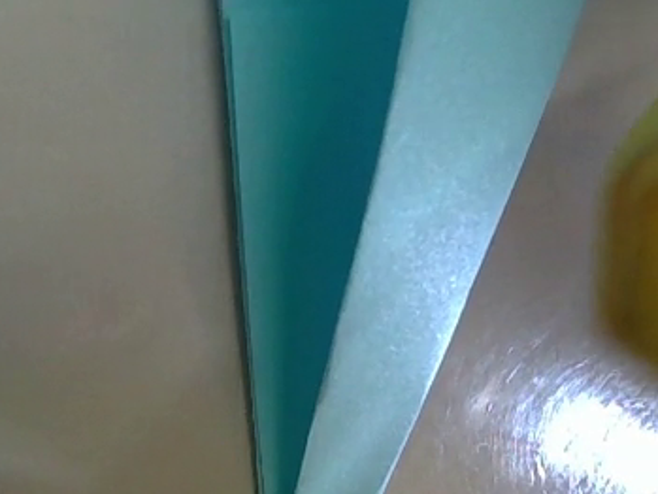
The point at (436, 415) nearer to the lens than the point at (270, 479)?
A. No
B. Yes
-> A
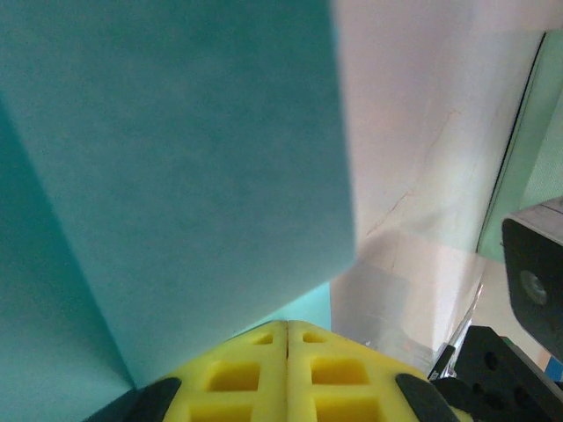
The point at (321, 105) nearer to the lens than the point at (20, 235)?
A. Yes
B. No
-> B
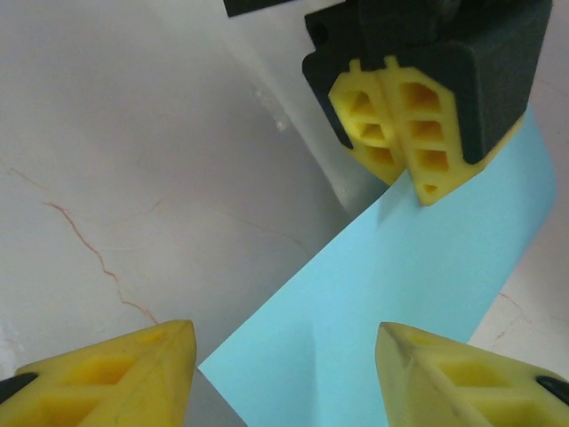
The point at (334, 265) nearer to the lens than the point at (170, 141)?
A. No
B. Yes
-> B
